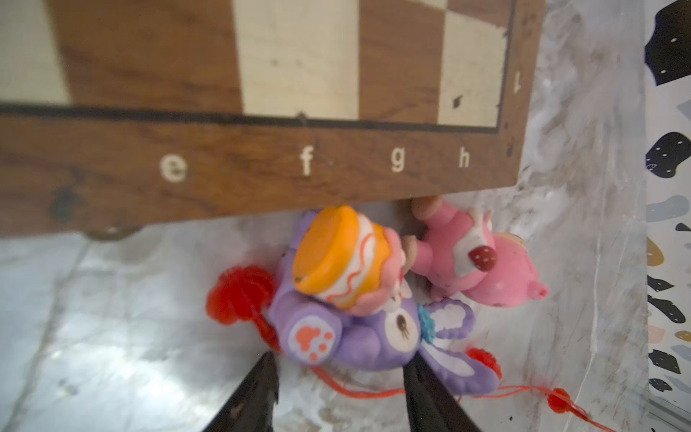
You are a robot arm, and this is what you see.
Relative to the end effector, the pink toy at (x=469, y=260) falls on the right.
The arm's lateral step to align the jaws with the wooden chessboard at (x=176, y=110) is three centimetres left.
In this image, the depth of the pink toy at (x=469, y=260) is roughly nine centimetres.
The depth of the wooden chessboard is five centimetres.
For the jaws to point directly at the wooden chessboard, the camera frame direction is up.
